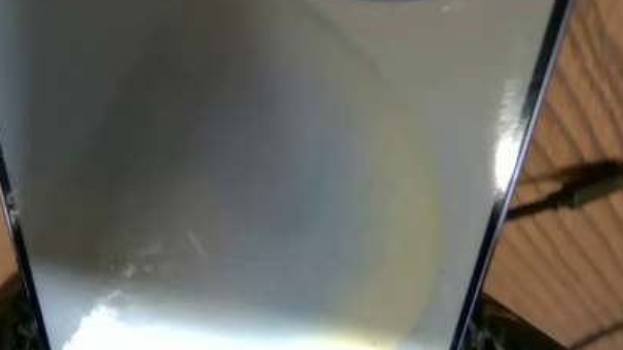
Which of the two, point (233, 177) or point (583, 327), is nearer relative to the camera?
point (233, 177)

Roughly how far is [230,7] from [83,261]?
4.9cm

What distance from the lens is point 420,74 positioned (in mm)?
76

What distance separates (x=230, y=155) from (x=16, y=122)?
0.03m

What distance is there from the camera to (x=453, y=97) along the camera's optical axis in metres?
0.08

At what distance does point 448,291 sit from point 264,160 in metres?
0.04

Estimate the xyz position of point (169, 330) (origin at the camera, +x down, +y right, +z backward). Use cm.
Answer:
(2.8, -2.6, -9.2)

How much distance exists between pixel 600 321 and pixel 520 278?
118 mm

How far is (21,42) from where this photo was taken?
65 millimetres

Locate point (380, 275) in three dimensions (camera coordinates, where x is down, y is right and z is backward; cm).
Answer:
(1.7, 1.2, -9.1)

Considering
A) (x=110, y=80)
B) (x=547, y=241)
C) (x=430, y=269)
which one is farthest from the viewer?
(x=547, y=241)

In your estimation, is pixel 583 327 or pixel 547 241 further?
pixel 583 327

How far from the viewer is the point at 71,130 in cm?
7.3

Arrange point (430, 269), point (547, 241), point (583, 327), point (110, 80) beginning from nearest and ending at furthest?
point (110, 80), point (430, 269), point (547, 241), point (583, 327)

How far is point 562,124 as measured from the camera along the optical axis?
0.540 ft

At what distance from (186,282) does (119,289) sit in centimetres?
1.2

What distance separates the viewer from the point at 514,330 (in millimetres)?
83

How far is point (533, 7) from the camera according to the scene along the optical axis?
0.07 meters

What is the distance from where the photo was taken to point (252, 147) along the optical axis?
0.08 m

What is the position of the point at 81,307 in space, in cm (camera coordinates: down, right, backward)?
(2.3, -4.0, -8.7)

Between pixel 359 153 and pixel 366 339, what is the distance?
0.04 m

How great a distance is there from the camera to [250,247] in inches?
3.42

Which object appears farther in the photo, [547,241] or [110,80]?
[547,241]
